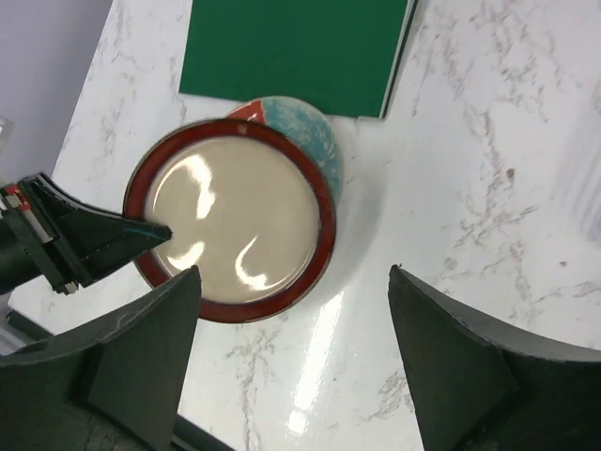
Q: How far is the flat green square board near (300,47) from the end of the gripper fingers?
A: about 0.400 metres
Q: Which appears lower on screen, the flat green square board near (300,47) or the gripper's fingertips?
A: the gripper's fingertips
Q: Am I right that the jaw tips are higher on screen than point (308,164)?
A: no
